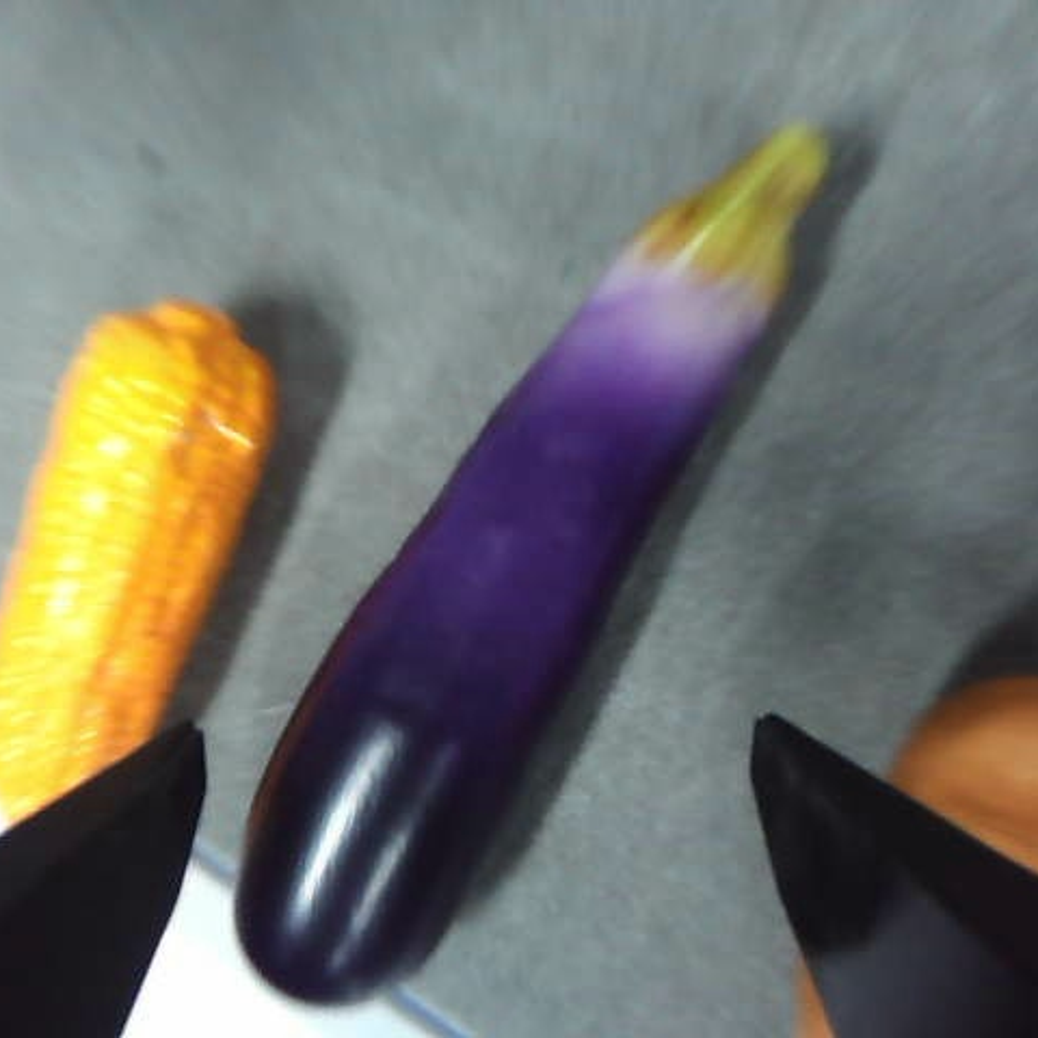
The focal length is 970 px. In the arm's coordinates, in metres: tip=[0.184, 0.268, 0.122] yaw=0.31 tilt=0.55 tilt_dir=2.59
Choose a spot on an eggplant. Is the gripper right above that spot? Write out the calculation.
Eggplant: pixel (515, 582)
Where the gripper would land: (644, 667)
Offset right in the picture: about -0.016 m
Offset up in the picture: about 0.019 m
Picture right, in the arm's axes = (cos(yaw), sin(yaw)) = (cos(0.31), sin(0.31)) = (0.952, 0.305)
Picture up, in the arm's axes = (-sin(yaw), cos(yaw)) = (-0.305, 0.952)
Move = offset right * picture right + offset up * picture up = -0.016 * (0.952, 0.305) + 0.019 * (-0.305, 0.952) = (-0.021, 0.013) m
Target = tip + move = (0.184, 0.268) + (-0.021, 0.013) = (0.163, 0.281) m
Length of the move = sqrt((-0.021)^2 + 0.013^2) = 0.025 m
Lined up (within 0.02 m)? 0.025 >= 0.02, so no
